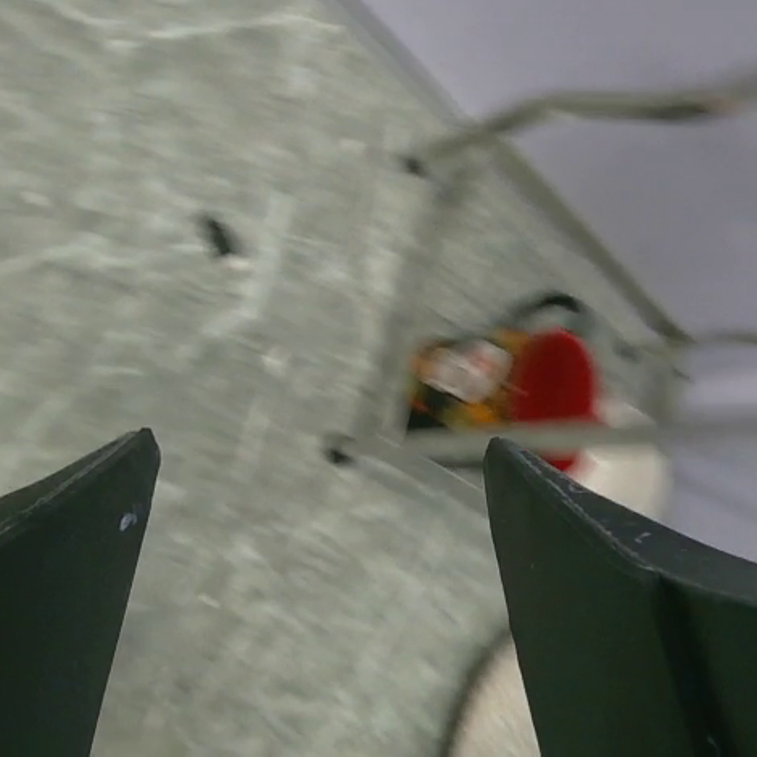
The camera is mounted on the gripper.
<question>Suppose the wrist-camera picture is spun 180 degrees. Of the black cap located at x=219, y=235 or the red mug located at x=558, y=379, which ends up closer to the image's top?</question>
<answer>the red mug</answer>
<question>After rotating this photo by 180 degrees, is the black cap located at x=219, y=235 to the left or right of the red mug located at x=558, y=379?</question>
<answer>right</answer>
<question>Which way, rightward or leftward in the camera's view, must the black cap located at x=219, y=235 be slid to knock into the red mug located at x=558, y=379?</question>
<answer>rightward</answer>
